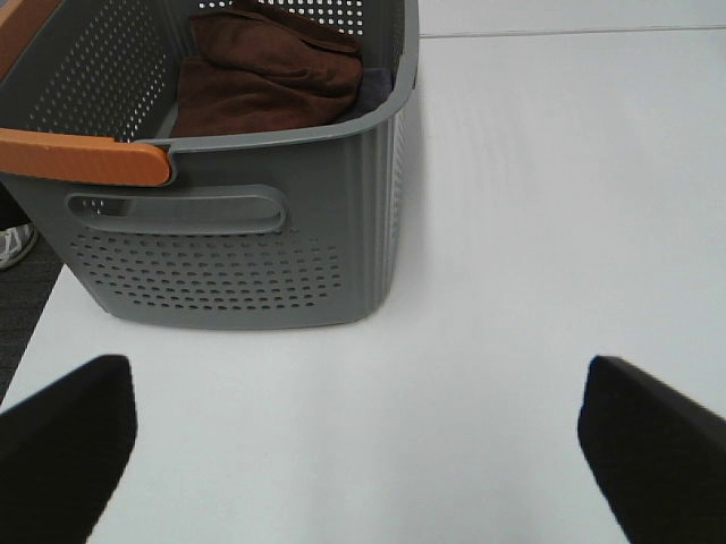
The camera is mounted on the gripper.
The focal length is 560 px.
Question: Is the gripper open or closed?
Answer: Open

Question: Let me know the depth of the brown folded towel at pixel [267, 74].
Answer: Roughly 22.4 inches.

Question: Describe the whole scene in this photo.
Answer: A grey plastic basket with small holes and an orange strip on its rim sits on a white tabletop, with brown fabric inside it. The rest of the tabletop is mostly empty. Two dark gripper fingers reach in from the lower left and lower right edges.

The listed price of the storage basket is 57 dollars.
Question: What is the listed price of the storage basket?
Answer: 57 dollars

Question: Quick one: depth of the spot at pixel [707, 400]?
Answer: 14.3 inches, roughly.

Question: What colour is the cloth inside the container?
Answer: Dark brown

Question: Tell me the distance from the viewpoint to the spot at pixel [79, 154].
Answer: Maybe 10.7 inches.

